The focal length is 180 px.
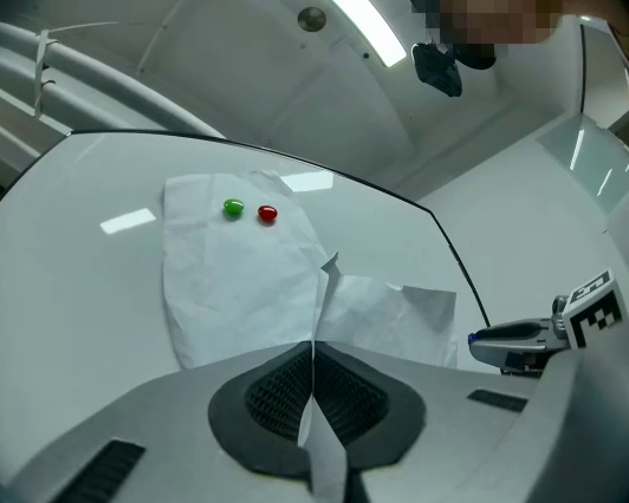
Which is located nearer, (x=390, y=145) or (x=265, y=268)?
(x=265, y=268)

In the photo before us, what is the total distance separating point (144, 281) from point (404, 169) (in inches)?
99.94

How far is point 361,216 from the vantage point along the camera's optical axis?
0.37 m

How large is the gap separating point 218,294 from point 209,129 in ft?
2.44

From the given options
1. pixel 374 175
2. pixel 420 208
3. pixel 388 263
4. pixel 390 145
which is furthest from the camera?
pixel 374 175

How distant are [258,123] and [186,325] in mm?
1997

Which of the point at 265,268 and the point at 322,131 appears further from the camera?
the point at 322,131

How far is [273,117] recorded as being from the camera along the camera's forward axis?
1.50 meters

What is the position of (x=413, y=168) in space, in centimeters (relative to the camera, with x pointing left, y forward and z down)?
(-124.0, 197.2, -105.0)

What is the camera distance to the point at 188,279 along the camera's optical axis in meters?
0.17

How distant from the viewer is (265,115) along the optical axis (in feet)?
4.84

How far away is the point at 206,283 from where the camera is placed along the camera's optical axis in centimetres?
17.2

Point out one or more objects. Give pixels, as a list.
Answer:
- paper (386,313)

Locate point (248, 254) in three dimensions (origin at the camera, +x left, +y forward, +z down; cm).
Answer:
(8.2, 21.5, 0.4)

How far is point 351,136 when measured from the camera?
173.3cm

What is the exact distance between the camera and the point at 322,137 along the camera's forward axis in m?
1.73

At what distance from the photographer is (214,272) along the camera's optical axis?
0.603 ft

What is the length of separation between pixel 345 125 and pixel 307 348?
2.10 metres
